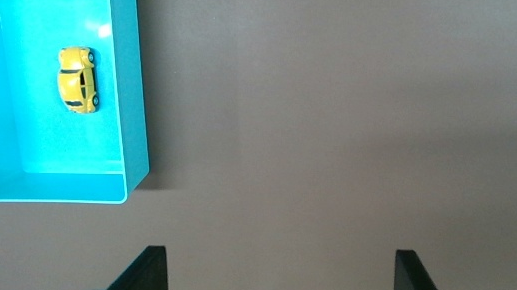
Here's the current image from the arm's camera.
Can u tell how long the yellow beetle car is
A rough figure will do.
Roughly 100 mm.
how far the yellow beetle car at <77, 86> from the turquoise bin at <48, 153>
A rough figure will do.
Estimated: 151 mm.
